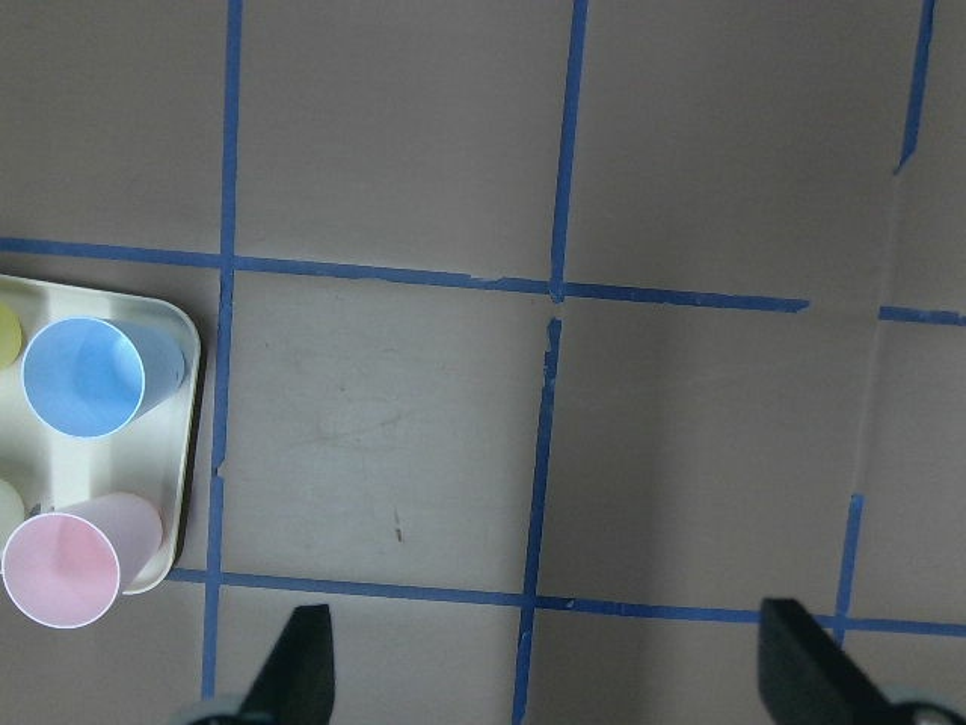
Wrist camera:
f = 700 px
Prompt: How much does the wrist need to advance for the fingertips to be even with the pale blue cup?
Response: About 0.329 meters.

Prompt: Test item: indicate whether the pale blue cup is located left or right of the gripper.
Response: Left for the pale blue cup.

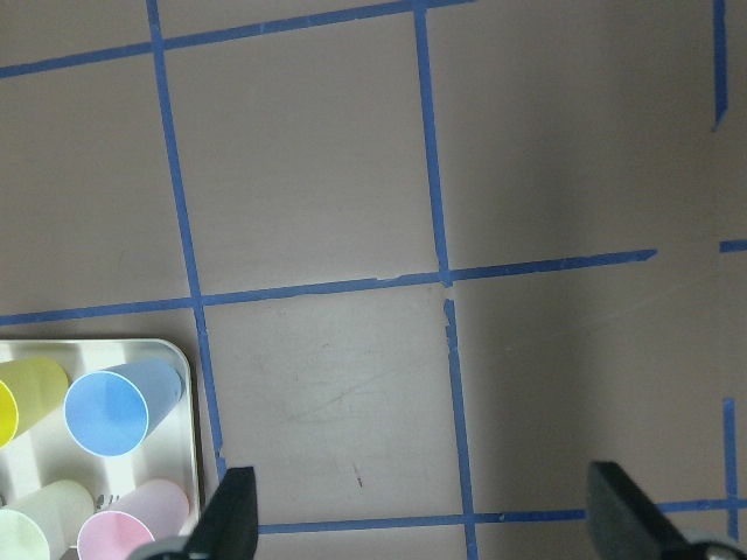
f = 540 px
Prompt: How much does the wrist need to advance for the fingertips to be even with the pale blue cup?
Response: About 0.340 meters.

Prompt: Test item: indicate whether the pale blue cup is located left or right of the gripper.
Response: Left for the pale blue cup.

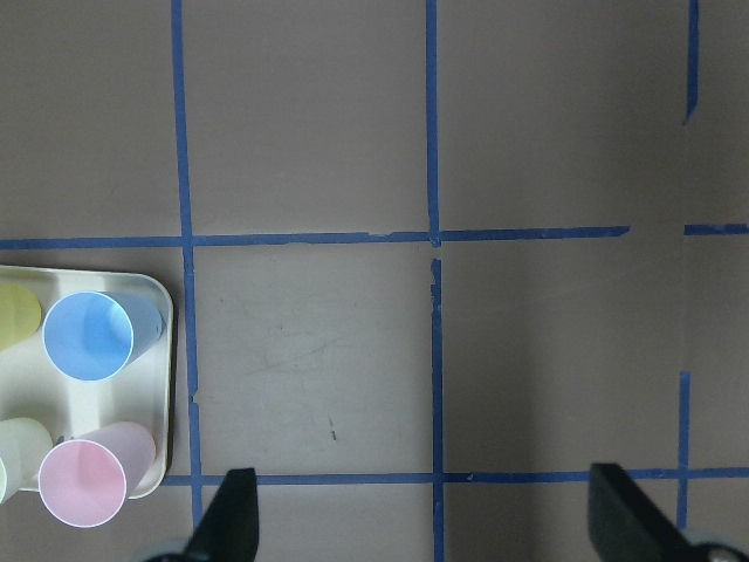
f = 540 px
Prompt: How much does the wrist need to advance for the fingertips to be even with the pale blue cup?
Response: About 0.340 meters.

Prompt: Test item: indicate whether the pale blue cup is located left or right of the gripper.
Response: Left for the pale blue cup.

